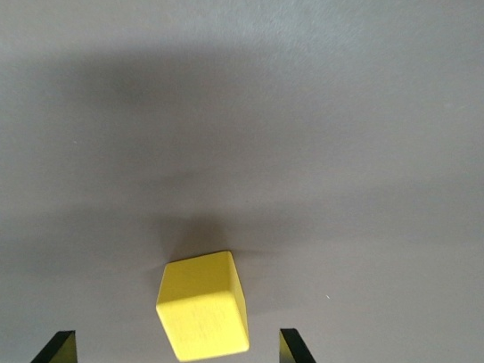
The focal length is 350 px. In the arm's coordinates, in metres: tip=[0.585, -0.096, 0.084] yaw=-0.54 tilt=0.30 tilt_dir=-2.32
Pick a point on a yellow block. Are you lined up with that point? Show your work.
Yellow block: pixel (201, 306)
Where the gripper would land: (192, 239)
Gap right in the image ≈ 0.009 m
Gap up in the image ≈ -0.018 m
Image right, in the arm's axes = (cos(yaw), sin(yaw)) = (cos(-0.54), sin(-0.54)) = (0.858, -0.514)
Image up, in the arm's axes = (-sin(yaw), cos(yaw)) = (0.514, 0.858)
Move = gap right · image right + gap up · image up = 0.009 · (0.858, -0.514) + (-0.018) · (0.514, 0.858) = (-0.002, -0.020) m
Goal = tip + move = (0.585, -0.096) + (-0.002, -0.020) = (0.583, -0.116) m
Length of the move = √((-0.002)² + (-0.020)²) = 0.02010 m
Lined up (within 0.02 m)? 0.02010 ≥ 0.02, so no
